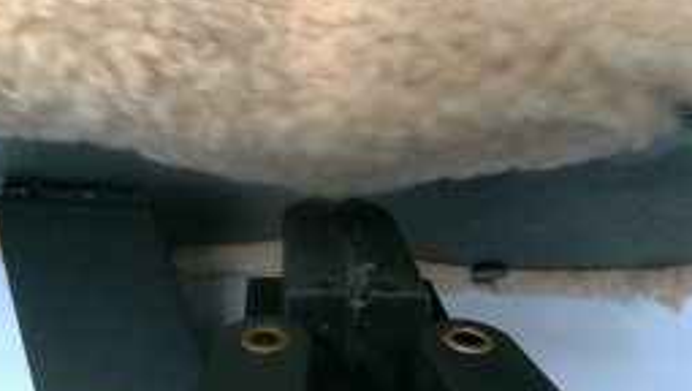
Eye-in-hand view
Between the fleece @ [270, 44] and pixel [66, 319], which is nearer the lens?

The fleece @ [270, 44]

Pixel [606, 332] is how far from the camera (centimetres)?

Approximately 16.9 centimetres

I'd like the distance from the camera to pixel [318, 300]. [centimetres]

Approximately 7.7 centimetres

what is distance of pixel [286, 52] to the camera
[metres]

Approximately 0.065 metres

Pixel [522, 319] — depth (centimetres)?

Approximately 17.0 centimetres

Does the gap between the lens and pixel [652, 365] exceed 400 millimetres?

No

